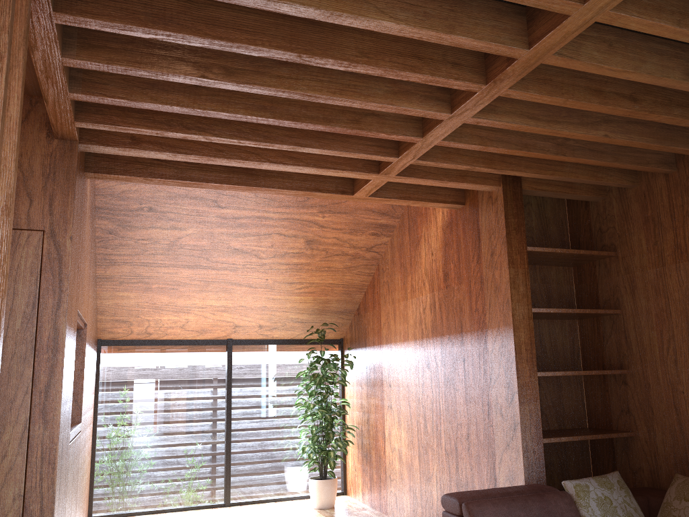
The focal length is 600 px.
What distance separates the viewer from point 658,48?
238 cm

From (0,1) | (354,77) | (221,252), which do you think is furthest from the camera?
(221,252)

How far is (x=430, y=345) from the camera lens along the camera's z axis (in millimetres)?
4456

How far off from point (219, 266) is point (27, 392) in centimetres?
256

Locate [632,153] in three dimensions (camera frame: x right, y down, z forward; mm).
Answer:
(1582, -618, 3389)

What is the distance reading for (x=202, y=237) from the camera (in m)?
4.76

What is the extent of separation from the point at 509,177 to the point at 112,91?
2.34 metres

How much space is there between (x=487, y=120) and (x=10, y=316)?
229 cm

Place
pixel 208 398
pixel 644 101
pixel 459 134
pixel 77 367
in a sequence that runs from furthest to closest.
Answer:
1. pixel 208 398
2. pixel 77 367
3. pixel 459 134
4. pixel 644 101

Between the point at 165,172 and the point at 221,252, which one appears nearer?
the point at 165,172

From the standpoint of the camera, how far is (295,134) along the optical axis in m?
2.98

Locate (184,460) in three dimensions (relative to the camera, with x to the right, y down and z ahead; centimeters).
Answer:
(-158, 184, 555)

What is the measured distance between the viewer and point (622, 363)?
3811 millimetres

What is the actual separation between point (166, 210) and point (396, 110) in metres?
2.47

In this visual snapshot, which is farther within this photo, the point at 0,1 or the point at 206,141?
the point at 206,141

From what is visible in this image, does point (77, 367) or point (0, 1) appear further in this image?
point (77, 367)

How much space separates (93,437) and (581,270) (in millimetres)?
4324

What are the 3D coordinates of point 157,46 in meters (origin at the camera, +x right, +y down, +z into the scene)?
(-0.74, -0.81, 2.24)

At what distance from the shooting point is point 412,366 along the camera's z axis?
4734 mm

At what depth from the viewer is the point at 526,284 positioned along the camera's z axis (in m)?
3.60

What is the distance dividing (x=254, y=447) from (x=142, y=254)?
224 centimetres

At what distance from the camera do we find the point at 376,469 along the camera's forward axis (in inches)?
209

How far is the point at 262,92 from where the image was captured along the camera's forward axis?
2399 mm
